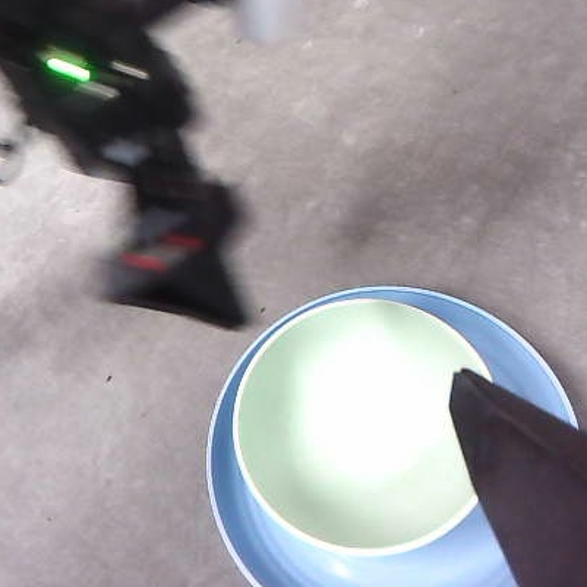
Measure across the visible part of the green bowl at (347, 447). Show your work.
Physical size ≈ 13.4 cm
Opposite edges: (344, 550), (374, 300)
Apparent size = sqrt((374 - 344)^2 + (550 - 300)^2) = 252 px
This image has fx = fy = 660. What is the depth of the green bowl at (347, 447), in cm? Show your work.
Depth = focal length * physical size / apparent size = 660 * 13.4 / 252 = 35.1 cm
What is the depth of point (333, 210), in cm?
50.6
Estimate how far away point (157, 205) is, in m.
0.298
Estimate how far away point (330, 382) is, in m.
0.398
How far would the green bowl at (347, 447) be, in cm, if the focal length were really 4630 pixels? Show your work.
Depth = focal length * physical size / apparent size = 4630 * 13.4 / 252 = 246.2 cm
